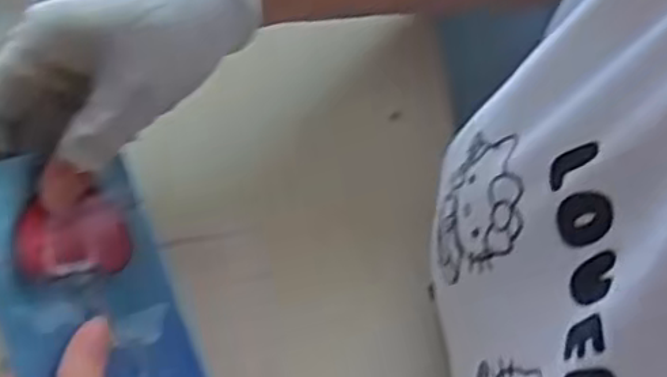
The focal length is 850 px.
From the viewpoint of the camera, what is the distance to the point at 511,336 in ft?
0.951

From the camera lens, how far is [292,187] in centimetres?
41.8

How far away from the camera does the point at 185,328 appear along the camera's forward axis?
35.9 centimetres

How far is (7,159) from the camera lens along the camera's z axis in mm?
320

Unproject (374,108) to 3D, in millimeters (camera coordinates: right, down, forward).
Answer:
(20, -42, 446)

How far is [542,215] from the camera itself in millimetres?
280

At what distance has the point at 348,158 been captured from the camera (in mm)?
436

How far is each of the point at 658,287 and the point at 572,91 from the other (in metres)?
0.073

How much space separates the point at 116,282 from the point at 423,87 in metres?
0.199

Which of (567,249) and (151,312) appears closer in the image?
(567,249)

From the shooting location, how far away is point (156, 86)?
0.333 metres

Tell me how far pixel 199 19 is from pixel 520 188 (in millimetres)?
141

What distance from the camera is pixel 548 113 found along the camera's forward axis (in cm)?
28.8

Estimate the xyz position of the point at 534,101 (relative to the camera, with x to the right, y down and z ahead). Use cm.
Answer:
(6.7, -2.9, 29.8)

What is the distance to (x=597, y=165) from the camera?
0.861 ft

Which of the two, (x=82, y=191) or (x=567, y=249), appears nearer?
(x=567, y=249)

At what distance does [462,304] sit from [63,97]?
0.567 feet

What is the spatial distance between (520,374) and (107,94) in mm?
182

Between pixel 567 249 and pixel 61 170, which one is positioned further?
pixel 61 170

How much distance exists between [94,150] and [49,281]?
0.178ft

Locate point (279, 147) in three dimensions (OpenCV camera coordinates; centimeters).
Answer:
(-2.8, -2.0, 42.1)
